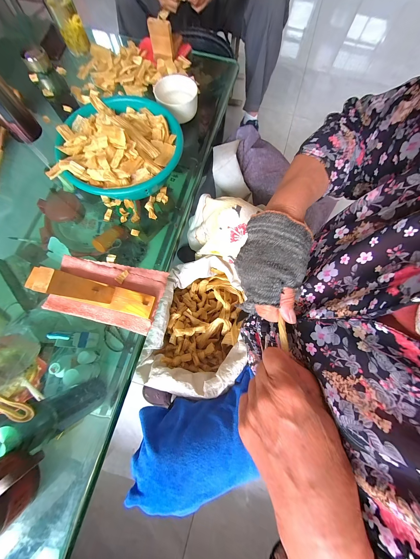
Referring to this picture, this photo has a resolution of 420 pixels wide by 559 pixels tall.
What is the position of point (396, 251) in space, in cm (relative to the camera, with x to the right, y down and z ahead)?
(15.5, -2.4, 16.0)

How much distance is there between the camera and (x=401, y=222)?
15.1cm

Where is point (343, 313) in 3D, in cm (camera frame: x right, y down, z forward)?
(12.3, 3.1, 17.8)

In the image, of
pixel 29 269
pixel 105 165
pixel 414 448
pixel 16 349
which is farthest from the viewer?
pixel 29 269

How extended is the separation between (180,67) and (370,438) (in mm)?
924

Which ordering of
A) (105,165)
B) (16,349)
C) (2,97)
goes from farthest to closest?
(16,349), (2,97), (105,165)

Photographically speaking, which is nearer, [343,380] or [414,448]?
[414,448]

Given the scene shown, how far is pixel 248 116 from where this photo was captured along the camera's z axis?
1.028 meters

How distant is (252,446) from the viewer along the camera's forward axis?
162mm

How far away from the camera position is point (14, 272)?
2.145 feet

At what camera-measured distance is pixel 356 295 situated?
0.585ft

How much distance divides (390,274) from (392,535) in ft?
0.583

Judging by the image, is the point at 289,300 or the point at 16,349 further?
the point at 16,349

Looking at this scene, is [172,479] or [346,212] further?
[172,479]

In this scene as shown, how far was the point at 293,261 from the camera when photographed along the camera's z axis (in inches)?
7.50

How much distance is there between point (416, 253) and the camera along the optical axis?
0.151 metres

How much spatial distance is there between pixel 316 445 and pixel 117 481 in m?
1.014

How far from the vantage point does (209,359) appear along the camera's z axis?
20.46 inches

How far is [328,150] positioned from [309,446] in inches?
12.21

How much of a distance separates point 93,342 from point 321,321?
0.704 meters

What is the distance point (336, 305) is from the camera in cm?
18.7

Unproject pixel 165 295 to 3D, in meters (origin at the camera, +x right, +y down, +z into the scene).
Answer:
(-0.115, 0.042, 0.494)

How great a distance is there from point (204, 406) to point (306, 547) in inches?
10.58
